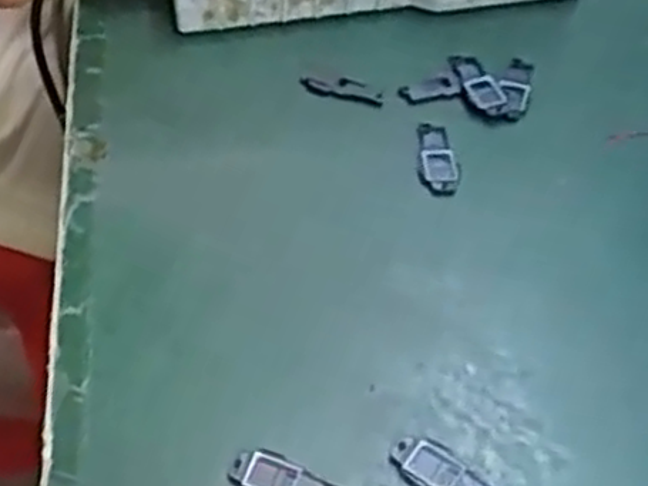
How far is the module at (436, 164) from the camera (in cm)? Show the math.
Edges: (437, 126), (438, 197)
Physical size ~ 3.0 cm
Size in pixels = sqrt((438 - 437)**2 + (197 - 126)**2) = 71 px
Focal length ~ 990 px
Depth = focal length * physical size / size in pixels = 990 * 3.0 / 71 = 41.8 cm
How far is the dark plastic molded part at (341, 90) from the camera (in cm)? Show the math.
Edges: (299, 81), (383, 97)
Physical size ~ 4.0 cm
Size in pixels = sqrt((383 - 299)**2 + (97 - 81)**2) = 86 px
Depth = focal length * physical size / size in pixels = 990 * 4.0 / 86 = 46.0 cm
